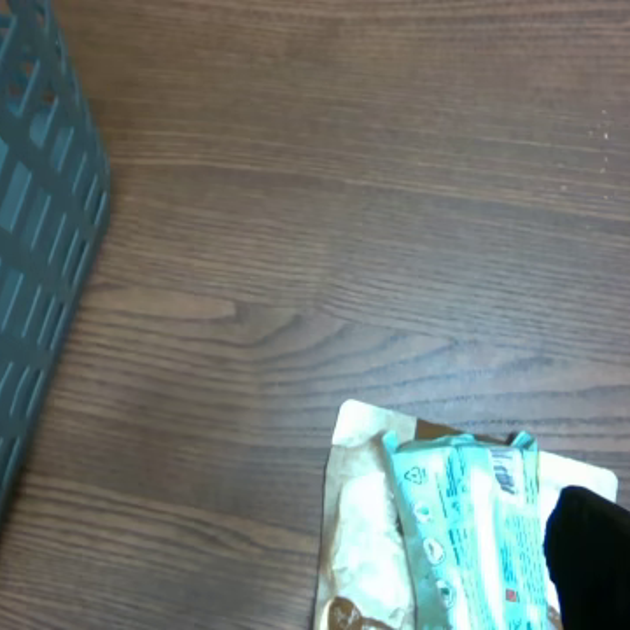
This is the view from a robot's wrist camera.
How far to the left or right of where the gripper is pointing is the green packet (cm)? Right by 10.8 cm.
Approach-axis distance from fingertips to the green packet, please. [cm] 14.9 cm.
